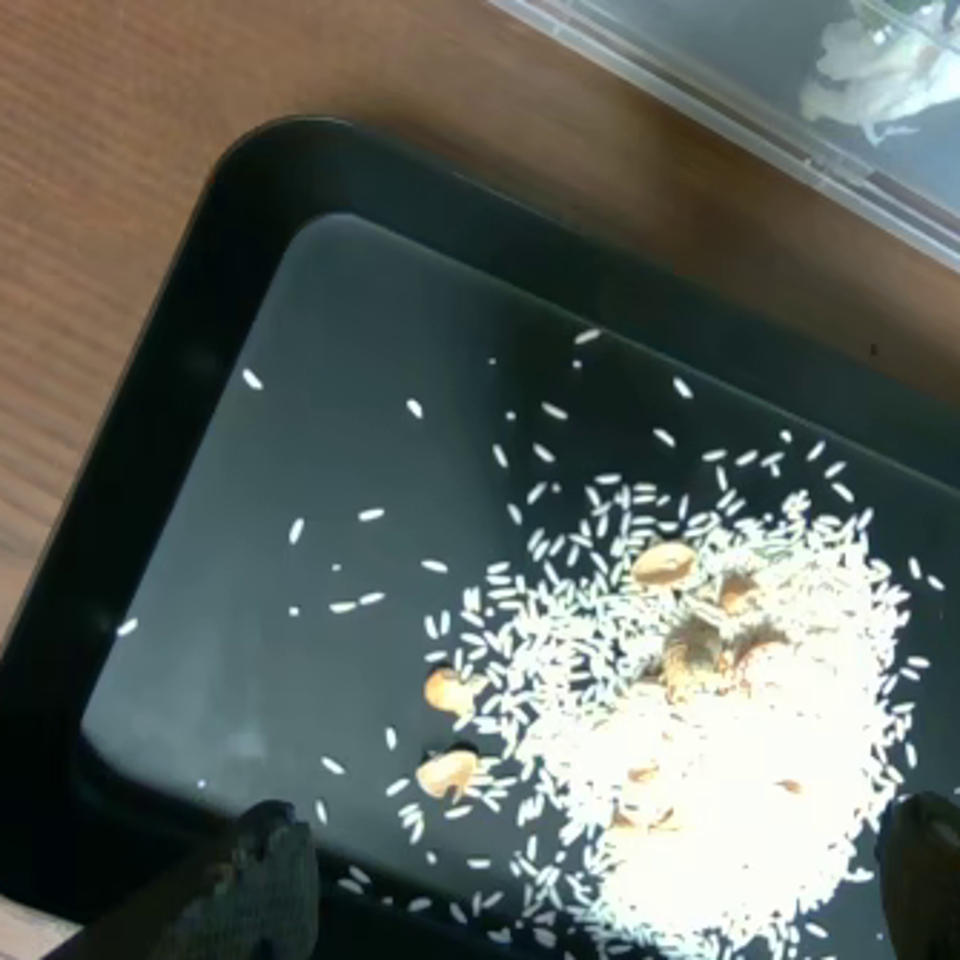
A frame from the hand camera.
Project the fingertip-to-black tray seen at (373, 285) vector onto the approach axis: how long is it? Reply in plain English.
Along the gripper's pointing direction, the black tray lies ahead of the fingertips by 17.4 centimetres.
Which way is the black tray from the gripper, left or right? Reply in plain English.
To line up with the black tray, the gripper must shift left.
